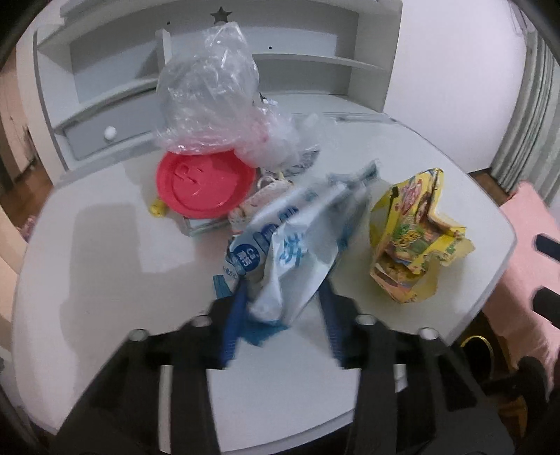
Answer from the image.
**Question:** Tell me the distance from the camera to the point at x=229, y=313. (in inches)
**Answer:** Roughly 3.2 inches.

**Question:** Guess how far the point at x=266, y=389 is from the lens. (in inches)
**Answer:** Roughly 4.1 inches.

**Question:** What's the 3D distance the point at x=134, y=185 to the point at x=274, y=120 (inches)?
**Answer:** Roughly 7.7 inches.

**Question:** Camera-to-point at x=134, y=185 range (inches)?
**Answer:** Roughly 8.8 inches.

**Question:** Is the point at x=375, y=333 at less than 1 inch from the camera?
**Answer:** Nope.

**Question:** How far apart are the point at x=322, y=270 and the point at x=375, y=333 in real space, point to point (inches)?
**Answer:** Roughly 1.9 inches.

